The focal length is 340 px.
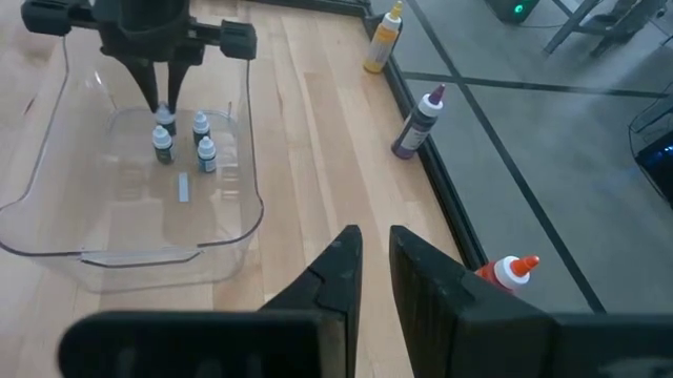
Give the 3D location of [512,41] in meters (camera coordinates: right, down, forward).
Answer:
(1.481, -1.218, 2.789)

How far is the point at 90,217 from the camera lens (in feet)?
1.093

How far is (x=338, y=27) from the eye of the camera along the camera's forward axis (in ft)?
2.099

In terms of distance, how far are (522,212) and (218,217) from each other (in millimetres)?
1719

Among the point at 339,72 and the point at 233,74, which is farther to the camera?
the point at 339,72

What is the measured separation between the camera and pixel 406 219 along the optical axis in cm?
43.2

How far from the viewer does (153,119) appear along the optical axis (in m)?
0.416

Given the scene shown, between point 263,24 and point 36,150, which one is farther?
point 263,24

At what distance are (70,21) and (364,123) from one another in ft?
1.161

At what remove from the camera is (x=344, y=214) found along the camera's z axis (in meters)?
0.413

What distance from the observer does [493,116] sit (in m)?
2.111

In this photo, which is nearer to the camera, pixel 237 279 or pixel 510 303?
pixel 510 303

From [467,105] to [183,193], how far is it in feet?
6.738

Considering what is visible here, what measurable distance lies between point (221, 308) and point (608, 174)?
254.4 centimetres

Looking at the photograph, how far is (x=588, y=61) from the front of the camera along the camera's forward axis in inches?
115.40

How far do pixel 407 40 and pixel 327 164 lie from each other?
2213mm

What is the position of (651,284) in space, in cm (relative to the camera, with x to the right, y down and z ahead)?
(160.6, 48.6, 170.1)

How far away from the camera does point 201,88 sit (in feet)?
1.524

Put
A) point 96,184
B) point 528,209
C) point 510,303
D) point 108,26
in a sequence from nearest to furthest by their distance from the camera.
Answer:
point 510,303, point 108,26, point 96,184, point 528,209

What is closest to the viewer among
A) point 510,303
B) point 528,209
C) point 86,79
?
point 510,303

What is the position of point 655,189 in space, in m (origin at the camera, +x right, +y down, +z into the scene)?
(2.051, 0.009, 2.142)

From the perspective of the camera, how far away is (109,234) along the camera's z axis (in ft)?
1.081

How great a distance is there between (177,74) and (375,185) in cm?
26.4
